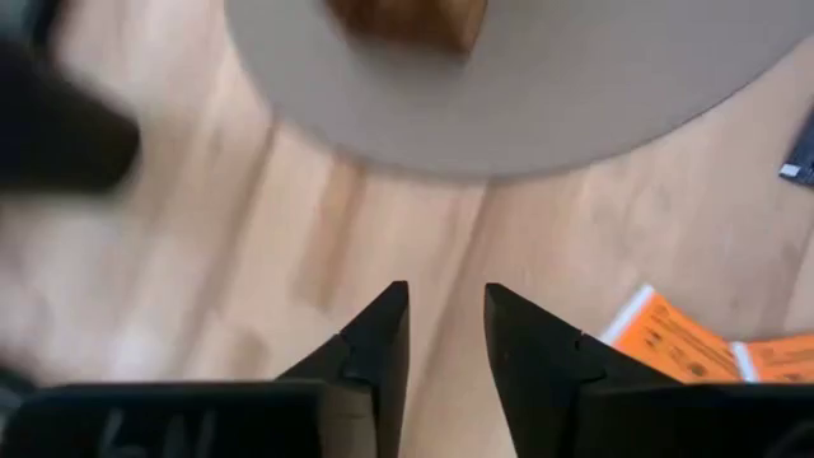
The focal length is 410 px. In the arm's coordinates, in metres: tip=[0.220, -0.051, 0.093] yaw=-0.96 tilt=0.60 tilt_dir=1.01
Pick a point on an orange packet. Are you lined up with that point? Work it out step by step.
Orange packet: pixel (654, 335)
Going straight down, the gripper lands at: (484, 310)
Error right in the picture ~ 0.075 m
Error up in the picture ~ -0.011 m
Picture right, in the arm's axes = (cos(yaw), sin(yaw)) = (cos(-0.96), sin(-0.96)) = (0.574, -0.819)
Picture up, in the arm's axes = (-sin(yaw), cos(yaw)) = (0.819, 0.574)
Move = error right * picture right + error up * picture up = 0.075 * (0.574, -0.819) + (-0.011) * (0.819, 0.574) = (0.034, -0.068) m
New position = tip + move = (0.220, -0.051) + (0.034, -0.068) = (0.254, -0.119) m
Length of the move = sqrt(0.034**2 + (-0.068)**2) = 0.076 m
Lined up (within 0.02 m)? 0.076 >= 0.02, so no
